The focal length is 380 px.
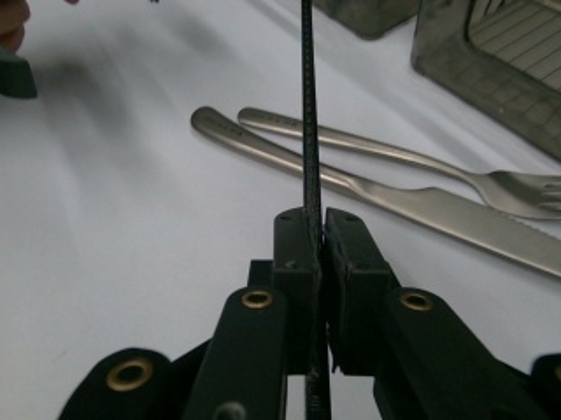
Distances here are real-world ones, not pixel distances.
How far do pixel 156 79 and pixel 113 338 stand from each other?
172mm

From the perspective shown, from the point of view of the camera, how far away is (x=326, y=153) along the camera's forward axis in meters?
0.198

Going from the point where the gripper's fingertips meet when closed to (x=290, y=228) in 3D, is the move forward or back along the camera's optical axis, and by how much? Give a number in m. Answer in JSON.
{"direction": "back", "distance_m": 0.024}

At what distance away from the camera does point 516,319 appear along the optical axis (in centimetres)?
14.1

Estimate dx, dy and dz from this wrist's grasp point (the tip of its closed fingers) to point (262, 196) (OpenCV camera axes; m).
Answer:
(-0.017, -0.013, 0.077)

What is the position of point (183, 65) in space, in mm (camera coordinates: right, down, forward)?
(-67, -99, 260)

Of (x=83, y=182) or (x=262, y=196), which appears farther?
(x=83, y=182)

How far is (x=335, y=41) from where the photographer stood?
24.9 centimetres

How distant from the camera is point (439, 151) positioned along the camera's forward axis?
7.43 inches

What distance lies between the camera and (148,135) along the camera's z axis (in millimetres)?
227

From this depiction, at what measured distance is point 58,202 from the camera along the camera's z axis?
8.21 inches

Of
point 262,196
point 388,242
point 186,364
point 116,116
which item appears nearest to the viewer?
point 186,364

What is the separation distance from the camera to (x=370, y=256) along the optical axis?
76 millimetres

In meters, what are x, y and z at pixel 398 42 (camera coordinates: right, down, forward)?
(0.074, -0.105, 0.239)

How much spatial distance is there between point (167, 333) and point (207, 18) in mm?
236

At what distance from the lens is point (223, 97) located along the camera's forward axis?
235 mm

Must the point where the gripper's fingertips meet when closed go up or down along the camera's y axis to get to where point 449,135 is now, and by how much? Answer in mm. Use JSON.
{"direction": "up", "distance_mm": 44}

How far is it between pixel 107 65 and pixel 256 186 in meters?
0.167

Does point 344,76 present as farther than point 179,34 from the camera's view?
No

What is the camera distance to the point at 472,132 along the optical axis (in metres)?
0.192

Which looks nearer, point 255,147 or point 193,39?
point 255,147

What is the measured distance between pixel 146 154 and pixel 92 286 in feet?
0.263

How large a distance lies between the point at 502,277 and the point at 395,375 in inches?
4.39

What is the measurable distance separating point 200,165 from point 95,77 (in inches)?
4.99

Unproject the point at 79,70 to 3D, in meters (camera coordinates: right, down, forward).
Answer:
(-0.147, -0.102, 0.275)

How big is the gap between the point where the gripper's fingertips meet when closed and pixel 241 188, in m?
0.089

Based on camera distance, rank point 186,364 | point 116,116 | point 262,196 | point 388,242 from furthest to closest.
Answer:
point 116,116 > point 262,196 > point 388,242 > point 186,364
